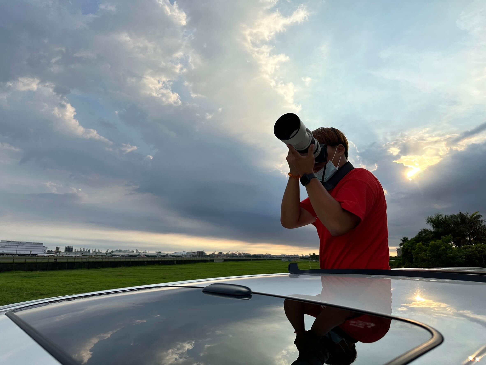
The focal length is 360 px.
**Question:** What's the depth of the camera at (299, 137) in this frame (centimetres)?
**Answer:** 156.0 cm

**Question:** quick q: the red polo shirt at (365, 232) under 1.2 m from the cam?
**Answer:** no

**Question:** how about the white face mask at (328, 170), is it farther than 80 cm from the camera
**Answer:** yes

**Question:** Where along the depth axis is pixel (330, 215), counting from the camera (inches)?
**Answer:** 57.5 in

